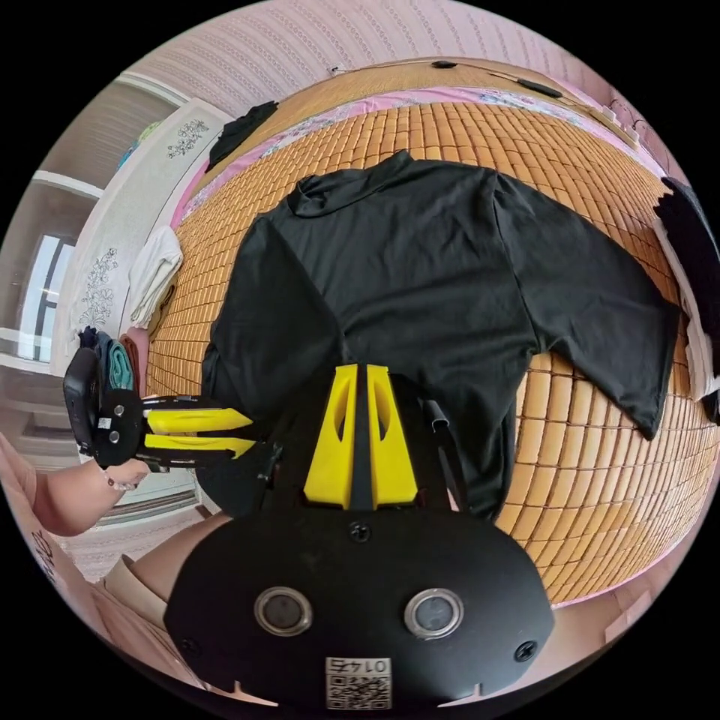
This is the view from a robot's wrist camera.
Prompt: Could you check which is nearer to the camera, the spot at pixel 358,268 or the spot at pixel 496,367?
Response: spot at pixel 496,367

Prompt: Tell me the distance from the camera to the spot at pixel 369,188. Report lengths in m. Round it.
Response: 0.25

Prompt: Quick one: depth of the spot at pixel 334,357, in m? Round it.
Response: 0.23

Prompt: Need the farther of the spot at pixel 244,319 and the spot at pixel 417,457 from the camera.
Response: spot at pixel 244,319

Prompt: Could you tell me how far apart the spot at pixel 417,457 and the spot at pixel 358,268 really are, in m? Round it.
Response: 0.24

